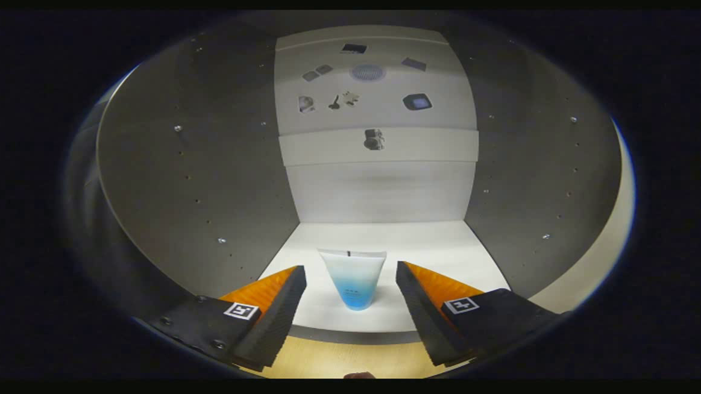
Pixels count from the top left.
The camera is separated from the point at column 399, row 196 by 40 cm.
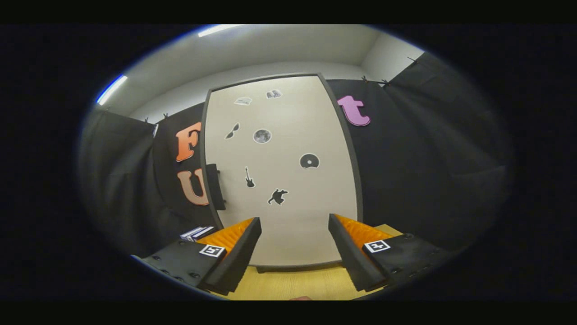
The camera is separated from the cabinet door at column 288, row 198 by 35 cm.
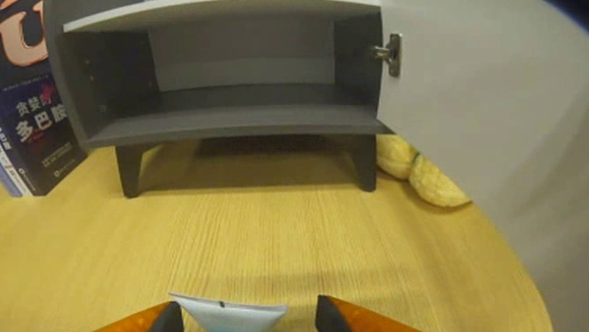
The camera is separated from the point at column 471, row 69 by 17 cm.
